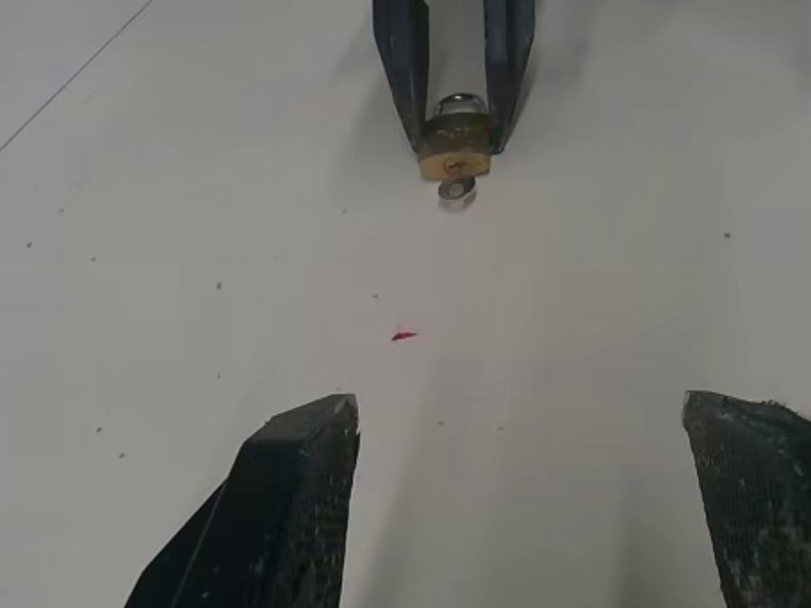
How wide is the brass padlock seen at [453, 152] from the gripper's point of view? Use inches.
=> 0.9 inches
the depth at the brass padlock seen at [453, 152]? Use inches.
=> 9.0 inches
